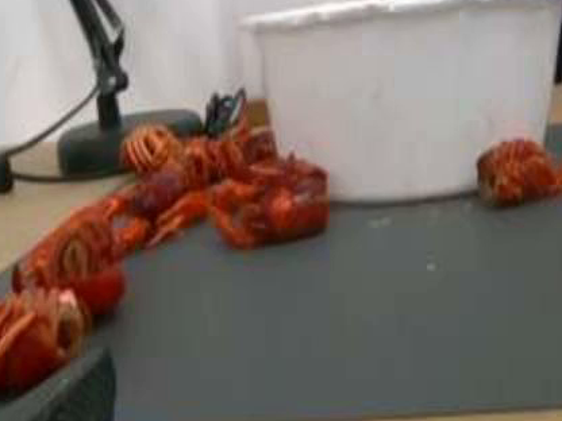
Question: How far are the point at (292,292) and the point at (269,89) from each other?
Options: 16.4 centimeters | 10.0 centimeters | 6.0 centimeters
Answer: 16.4 centimeters

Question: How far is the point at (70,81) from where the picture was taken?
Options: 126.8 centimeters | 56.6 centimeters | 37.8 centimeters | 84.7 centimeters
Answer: 84.7 centimeters

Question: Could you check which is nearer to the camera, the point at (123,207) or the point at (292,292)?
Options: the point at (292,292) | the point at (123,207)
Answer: the point at (292,292)

